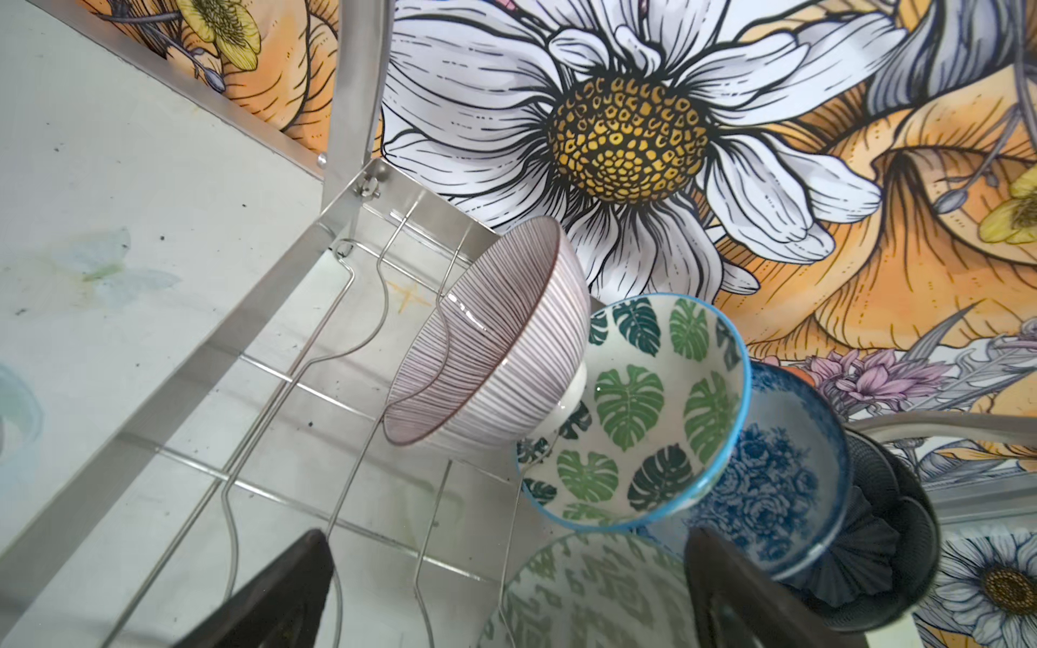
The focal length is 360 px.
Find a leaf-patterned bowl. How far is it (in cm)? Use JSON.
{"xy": [639, 455], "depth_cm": 19.6}
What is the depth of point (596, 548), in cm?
14.2
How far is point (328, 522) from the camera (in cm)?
17.2
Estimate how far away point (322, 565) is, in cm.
8.9
